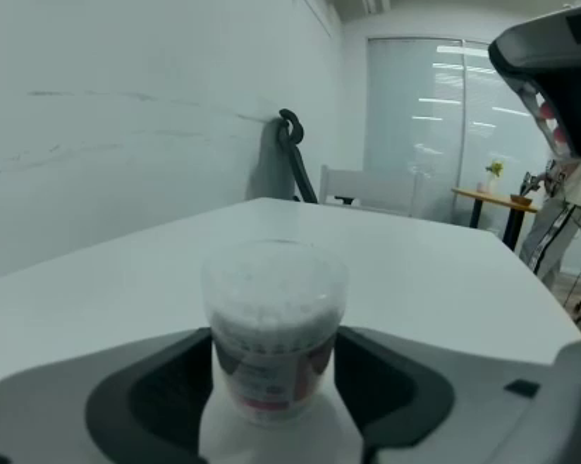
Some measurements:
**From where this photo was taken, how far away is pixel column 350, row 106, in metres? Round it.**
2.18 m

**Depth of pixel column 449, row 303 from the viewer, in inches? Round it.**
7 in

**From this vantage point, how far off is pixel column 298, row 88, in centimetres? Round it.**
122 cm

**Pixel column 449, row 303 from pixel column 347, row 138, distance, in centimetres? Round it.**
248 cm

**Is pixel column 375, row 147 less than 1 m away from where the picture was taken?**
No

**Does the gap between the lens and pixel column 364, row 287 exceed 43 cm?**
No

